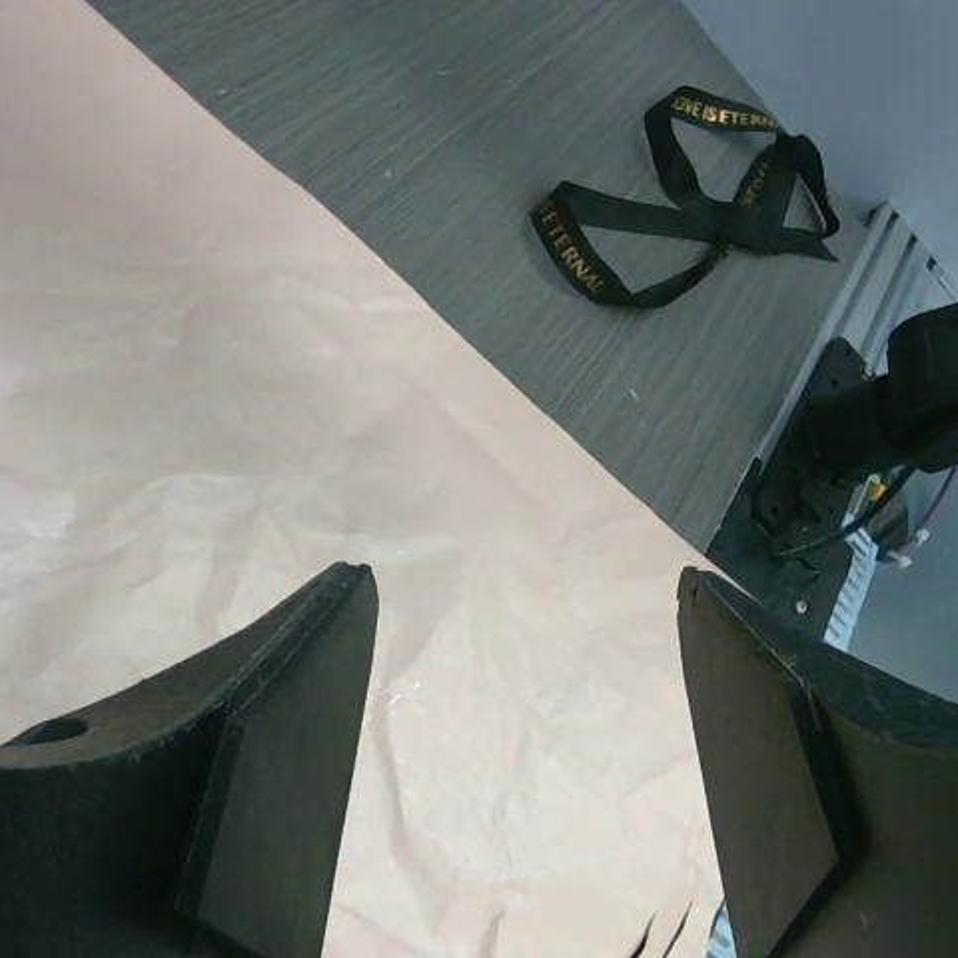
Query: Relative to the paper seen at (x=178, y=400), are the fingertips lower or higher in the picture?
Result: Lower
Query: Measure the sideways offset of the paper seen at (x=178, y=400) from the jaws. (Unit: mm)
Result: Left by 155 mm
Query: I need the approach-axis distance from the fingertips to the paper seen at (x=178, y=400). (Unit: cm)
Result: 16.6 cm
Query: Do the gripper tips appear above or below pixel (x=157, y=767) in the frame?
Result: Above
